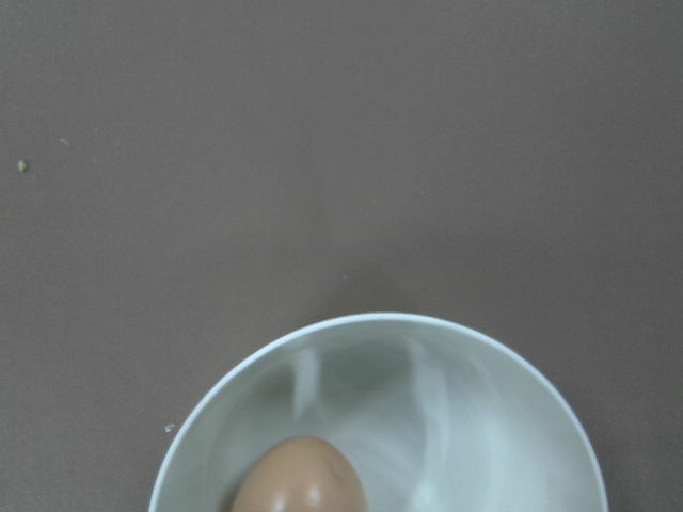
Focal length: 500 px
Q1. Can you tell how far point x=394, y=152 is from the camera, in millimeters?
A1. It's roughly 176 millimeters from the lens.

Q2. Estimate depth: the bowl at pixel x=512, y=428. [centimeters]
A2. It's about 15.7 centimeters away.

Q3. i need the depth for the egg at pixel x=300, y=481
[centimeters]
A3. Looks like 15.1 centimeters.

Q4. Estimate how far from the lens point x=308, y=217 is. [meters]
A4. Estimated at 0.174 meters.

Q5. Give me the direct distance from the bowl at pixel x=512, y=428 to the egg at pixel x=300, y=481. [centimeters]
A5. Around 6.8 centimeters.

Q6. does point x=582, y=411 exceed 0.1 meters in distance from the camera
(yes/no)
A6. yes

